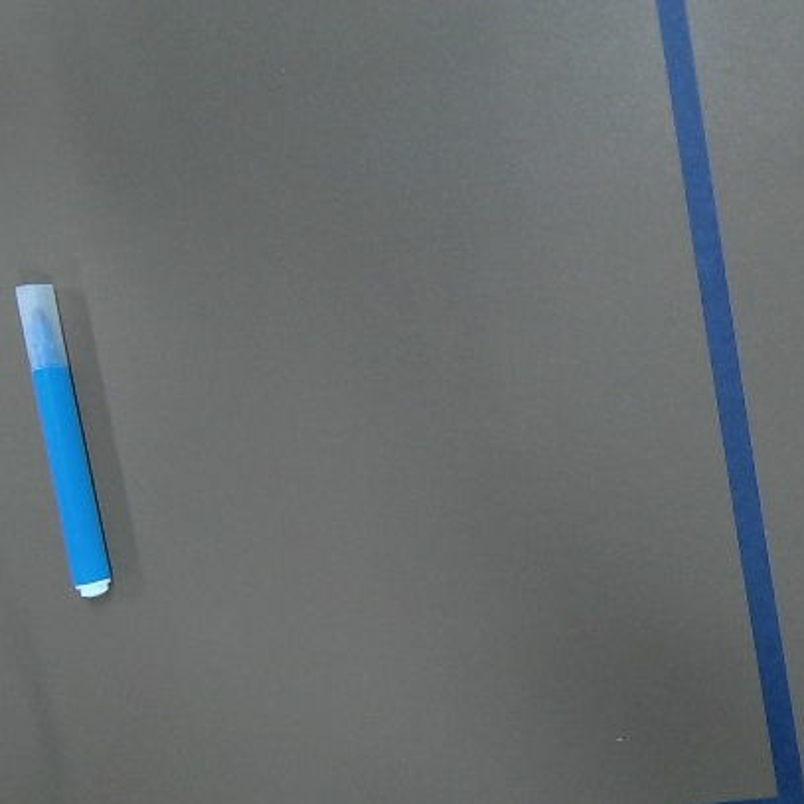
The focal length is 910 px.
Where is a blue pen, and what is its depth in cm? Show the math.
Pixel: (40, 315)
Edge pixels: (33, 285), (95, 595)
Apparent size = √((95 - 33)² + (595 - 285)²) = 316 px
True size ≈ 13.3 cm
Distance = focal length · true size / apparent size = 910 · 13.3 / 316 = 38.3 cm
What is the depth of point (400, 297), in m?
0.363
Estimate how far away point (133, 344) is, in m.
0.385
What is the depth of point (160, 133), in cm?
37.5
